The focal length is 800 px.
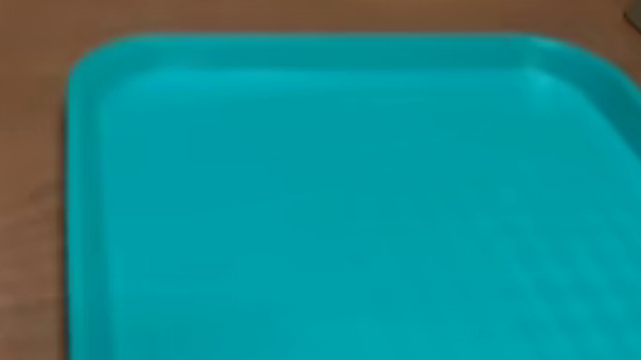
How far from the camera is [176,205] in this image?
352 mm

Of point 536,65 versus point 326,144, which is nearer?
point 326,144

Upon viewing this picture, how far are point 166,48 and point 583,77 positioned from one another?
0.766ft

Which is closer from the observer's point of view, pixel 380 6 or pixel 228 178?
pixel 228 178

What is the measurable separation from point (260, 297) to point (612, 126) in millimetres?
237

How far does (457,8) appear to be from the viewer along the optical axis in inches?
21.54

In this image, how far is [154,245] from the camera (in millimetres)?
332

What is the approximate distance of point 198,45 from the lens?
1.421 feet

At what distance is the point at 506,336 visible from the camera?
332mm

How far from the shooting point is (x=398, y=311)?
0.330 m

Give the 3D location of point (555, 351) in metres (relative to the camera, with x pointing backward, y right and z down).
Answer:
(-0.330, 0.091, 0.068)

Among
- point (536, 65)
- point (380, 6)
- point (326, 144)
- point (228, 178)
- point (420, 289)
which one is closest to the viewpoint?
point (420, 289)

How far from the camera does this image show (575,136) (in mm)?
450

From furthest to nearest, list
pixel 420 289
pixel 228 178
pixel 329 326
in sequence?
pixel 228 178, pixel 420 289, pixel 329 326

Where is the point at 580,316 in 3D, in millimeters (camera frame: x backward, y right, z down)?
(-349, 105, 57)

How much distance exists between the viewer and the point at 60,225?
0.334 meters

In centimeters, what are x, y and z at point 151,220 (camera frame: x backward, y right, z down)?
(-34.2, -7.4, 1.8)

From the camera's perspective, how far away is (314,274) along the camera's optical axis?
33.7 cm

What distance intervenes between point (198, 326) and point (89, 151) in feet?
0.353

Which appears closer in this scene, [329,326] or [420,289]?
[329,326]

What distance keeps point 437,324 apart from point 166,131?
0.523ft

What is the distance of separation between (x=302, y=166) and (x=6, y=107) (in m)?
0.151

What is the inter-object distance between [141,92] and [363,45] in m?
0.129
